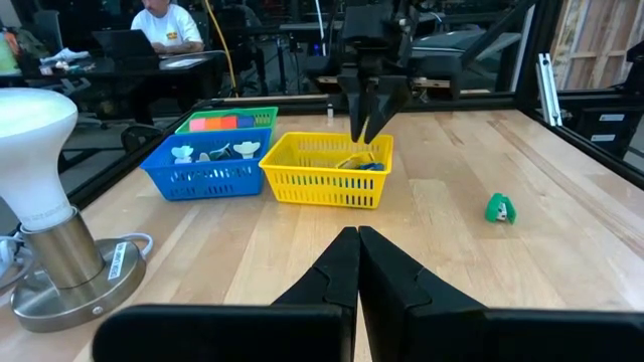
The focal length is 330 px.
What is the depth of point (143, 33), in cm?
202.0
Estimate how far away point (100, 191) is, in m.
0.46
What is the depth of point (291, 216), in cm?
38.1
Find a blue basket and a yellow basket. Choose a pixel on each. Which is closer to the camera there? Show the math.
Blue basket: at (231, 177), depth ≈ 40.8 cm
Yellow basket: at (303, 157), depth ≈ 48.1 cm
Compare the depths: 40.8 < 48.1
Closer to the camera: blue basket
